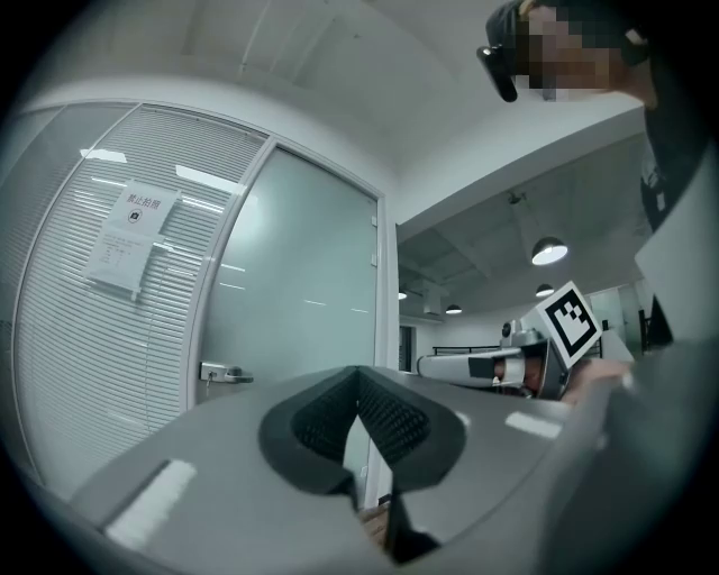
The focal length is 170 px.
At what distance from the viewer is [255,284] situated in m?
0.65

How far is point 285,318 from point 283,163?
0.89 metres

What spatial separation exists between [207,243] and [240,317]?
12.79 inches

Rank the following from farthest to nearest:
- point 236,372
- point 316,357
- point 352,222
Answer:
point 352,222
point 316,357
point 236,372

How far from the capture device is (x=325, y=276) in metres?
0.84

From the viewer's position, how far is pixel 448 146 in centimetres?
97.3

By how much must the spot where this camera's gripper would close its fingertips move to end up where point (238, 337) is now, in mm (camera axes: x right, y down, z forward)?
(-474, 150, 455)

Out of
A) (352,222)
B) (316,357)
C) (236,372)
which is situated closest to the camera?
(236,372)

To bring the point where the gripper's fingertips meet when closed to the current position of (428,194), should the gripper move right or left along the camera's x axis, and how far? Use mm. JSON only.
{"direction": "right", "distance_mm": 487}

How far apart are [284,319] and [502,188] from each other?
1373 mm

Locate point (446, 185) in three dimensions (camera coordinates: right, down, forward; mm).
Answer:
(575, -653, 942)

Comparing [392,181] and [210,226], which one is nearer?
[210,226]

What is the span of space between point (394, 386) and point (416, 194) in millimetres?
1395

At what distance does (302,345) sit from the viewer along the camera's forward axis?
0.70m

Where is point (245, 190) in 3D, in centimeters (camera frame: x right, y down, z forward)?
(-53.4, -45.1, 65.2)

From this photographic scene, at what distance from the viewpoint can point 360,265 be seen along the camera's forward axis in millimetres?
986

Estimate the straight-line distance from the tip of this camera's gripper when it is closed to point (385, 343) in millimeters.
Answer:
846

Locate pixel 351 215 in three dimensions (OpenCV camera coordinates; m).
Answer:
(-0.048, -0.453, 1.040)

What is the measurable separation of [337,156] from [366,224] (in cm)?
55.9

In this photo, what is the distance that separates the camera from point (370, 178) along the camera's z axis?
1.19m

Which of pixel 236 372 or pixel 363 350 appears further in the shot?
pixel 363 350

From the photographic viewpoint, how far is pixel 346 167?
1065 mm

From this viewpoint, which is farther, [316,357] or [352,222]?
[352,222]

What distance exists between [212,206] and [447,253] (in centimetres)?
389.3

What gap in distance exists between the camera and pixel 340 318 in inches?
33.04

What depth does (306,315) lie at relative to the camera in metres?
0.74

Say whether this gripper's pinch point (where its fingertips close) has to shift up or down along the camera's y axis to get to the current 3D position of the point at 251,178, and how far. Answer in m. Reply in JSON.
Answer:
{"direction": "up", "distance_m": 0.588}
